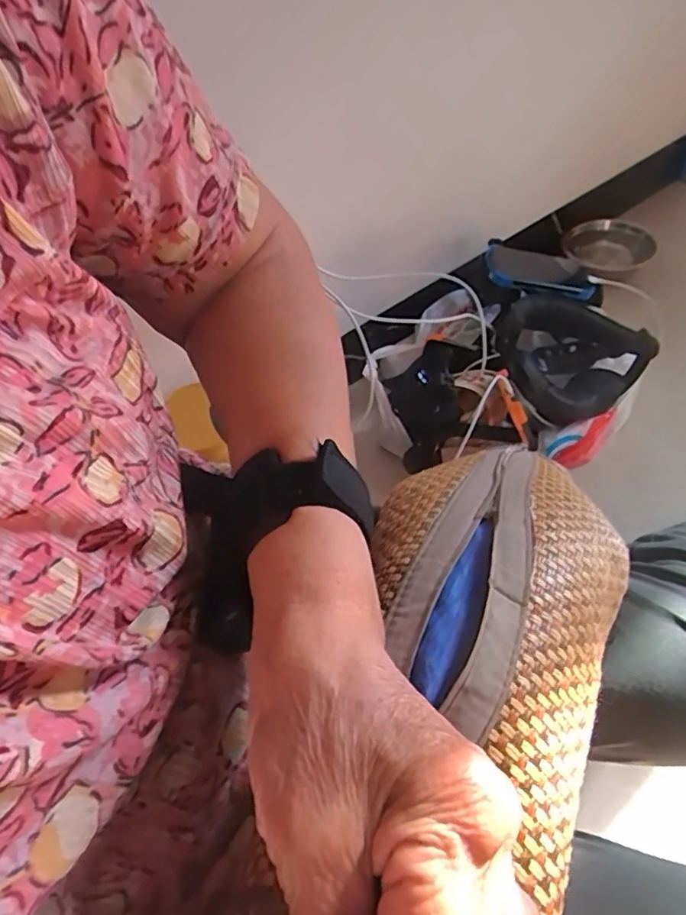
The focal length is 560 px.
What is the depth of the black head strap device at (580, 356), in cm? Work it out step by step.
Opposite edges: (510, 305), (621, 397)
Real size ≈ 19.5 cm
Size in the image = √((621 − 510)² + (397 − 305)²) = 144 px
Distance = focal length × real size ÷ size in the image = 560 × 19.5 ÷ 144 = 75.8 cm
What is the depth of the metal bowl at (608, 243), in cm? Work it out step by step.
Opposite edges: (560, 245), (657, 245)
Real size ≈ 18.6 cm
Size in the image = 657 − 560 = 97 px
Distance = focal length × real size ÷ size in the image = 560 × 18.6 ÷ 97 = 107.4 cm
